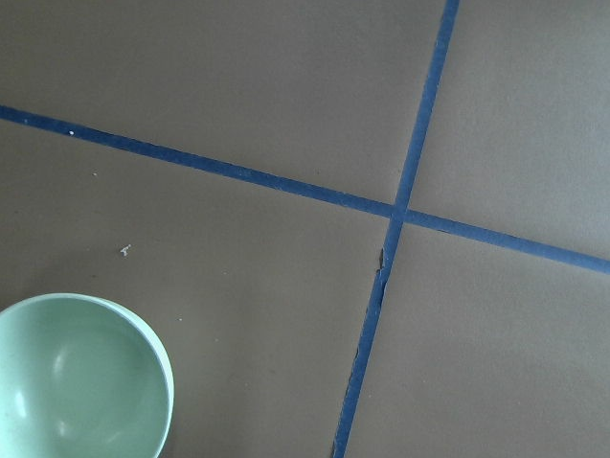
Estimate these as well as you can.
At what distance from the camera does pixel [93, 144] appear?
Approximately 32.9 cm
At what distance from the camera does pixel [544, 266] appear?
Approximately 33.5 cm
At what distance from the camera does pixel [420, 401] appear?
Approximately 33.4 cm
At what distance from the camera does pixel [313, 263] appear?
Approximately 33.2 cm
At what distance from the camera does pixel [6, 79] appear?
Approximately 32.8 cm
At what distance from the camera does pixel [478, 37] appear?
Approximately 33.2 cm
